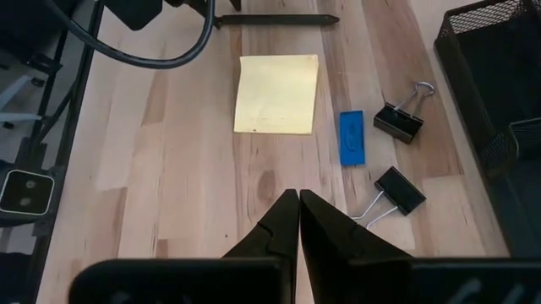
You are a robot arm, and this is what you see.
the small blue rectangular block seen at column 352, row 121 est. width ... 1.9cm.
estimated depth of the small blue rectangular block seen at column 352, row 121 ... 23.3cm.
